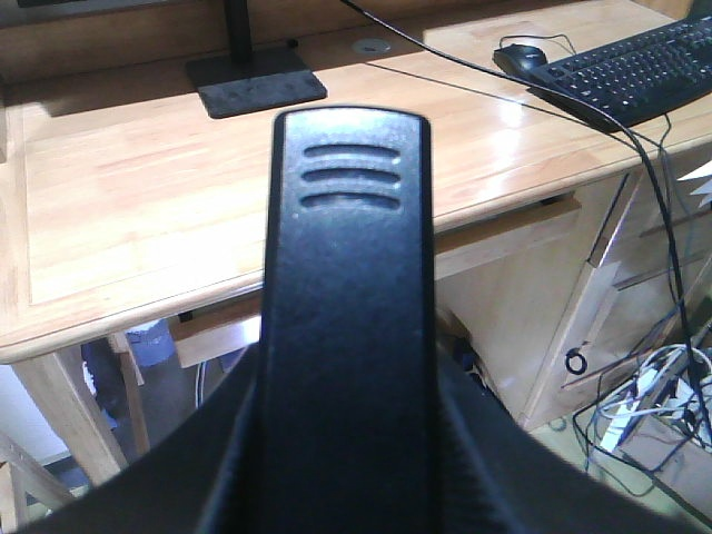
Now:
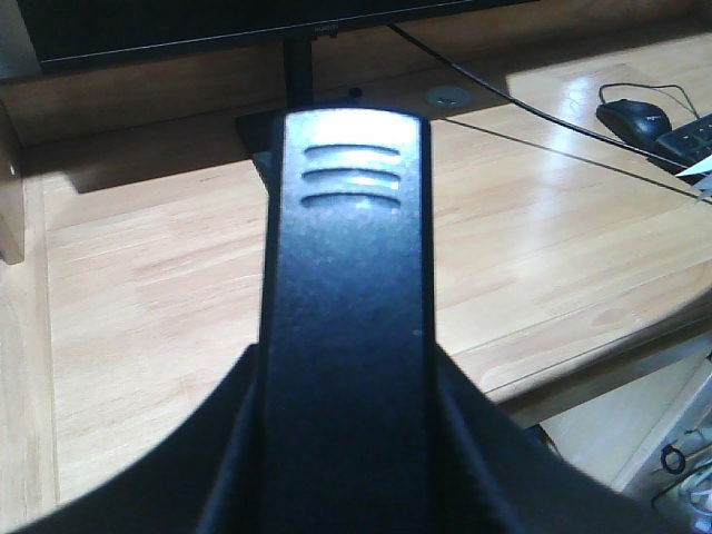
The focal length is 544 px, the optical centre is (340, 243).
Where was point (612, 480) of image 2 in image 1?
[530, 388]
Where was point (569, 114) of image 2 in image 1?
[470, 57]
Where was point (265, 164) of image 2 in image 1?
[209, 95]
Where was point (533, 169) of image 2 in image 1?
[431, 98]
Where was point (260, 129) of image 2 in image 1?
[207, 70]
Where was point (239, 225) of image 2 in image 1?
[182, 137]
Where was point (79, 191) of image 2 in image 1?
[52, 116]
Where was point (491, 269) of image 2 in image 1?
hidden
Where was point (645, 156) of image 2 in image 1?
[524, 85]
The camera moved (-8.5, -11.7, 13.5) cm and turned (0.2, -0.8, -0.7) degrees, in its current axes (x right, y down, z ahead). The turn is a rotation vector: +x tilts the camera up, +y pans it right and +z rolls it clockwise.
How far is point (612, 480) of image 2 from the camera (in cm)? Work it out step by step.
In image 1: (530, 388)
Lens distortion: small
Corrected for the turn = (530, 388) rotated by (-0.2, 0.8, 0.7) degrees = (537, 393)
Shift in y = 393 - 480 = -87 px
Pixels from centre = 393 - 243 = 150 px
Depth = (focal length × move down - pixels from centre × move ahead) / shift = (544 × (-11.7) - 150 × 13.5) / (-87) = (-6364.8 - 2025) / (-87) = -8389.8 / (-87) = 96.4 cm
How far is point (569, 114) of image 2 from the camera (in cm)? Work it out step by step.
In image 1: (470, 57)
Lens distortion: small
Corrected for the turn = (470, 57) rotated by (-0.2, 0.8, 0.7) degrees = (480, 60)
Shift in x = 480 - 569 = -89 px
Pixels from centre = 480 - 340 = 140 px
Depth = (focal length × move right - pixels from centre × move ahead) / shift = (544 × (-8.5) - 140 × 13.5) / (-89) = (-4624 - 1890) / (-89) = -6514 / (-89) = 73.2 cm
